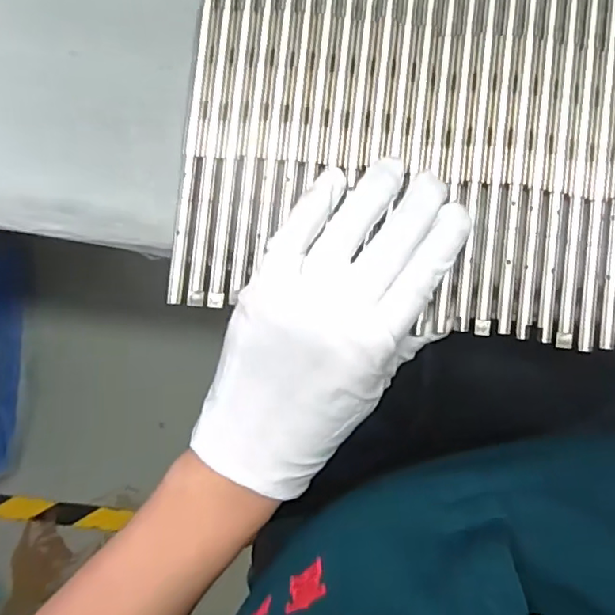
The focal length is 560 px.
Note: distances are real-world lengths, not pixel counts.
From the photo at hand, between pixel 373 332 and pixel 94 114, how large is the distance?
0.18m

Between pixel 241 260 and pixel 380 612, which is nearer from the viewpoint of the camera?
pixel 380 612

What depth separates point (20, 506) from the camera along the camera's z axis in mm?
1153

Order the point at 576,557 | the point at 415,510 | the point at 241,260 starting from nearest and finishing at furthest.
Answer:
the point at 576,557
the point at 415,510
the point at 241,260

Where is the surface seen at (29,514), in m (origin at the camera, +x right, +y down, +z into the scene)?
(-0.490, 0.364, 1.155)

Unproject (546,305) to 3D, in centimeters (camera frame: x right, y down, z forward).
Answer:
(11.7, -0.2, 25.9)

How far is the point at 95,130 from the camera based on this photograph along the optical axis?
0.29 m

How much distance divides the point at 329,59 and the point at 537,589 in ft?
0.79

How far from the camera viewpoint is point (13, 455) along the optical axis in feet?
3.73

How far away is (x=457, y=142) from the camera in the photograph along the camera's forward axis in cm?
25.8

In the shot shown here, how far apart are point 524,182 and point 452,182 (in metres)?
0.04

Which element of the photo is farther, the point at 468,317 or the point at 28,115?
the point at 28,115

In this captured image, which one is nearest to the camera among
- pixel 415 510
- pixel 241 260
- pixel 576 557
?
pixel 576 557

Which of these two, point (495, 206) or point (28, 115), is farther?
point (28, 115)

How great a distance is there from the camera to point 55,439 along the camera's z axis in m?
1.16

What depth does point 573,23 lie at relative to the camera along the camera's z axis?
0.25m

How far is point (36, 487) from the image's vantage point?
1.16m

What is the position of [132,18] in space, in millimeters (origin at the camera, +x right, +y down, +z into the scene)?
(-85, -146, 282)

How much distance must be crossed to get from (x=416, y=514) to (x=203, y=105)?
0.694 ft

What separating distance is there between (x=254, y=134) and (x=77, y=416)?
1.01 m

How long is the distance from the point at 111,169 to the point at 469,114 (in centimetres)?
17.9

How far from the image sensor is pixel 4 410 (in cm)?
107.7

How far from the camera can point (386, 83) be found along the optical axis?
0.26 meters
